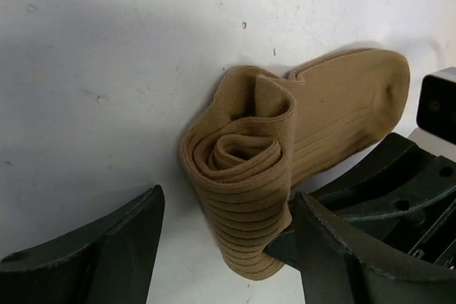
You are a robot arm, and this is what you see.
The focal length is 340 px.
Operator: Camera view: the ribbed tan-brown fabric sock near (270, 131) left or right of the gripper? Answer in JSON.
Robot: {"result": "right"}
Operator: What is the depth value of the ribbed tan-brown fabric sock, in cm? Answer in JSON.
Robot: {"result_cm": 15.6}
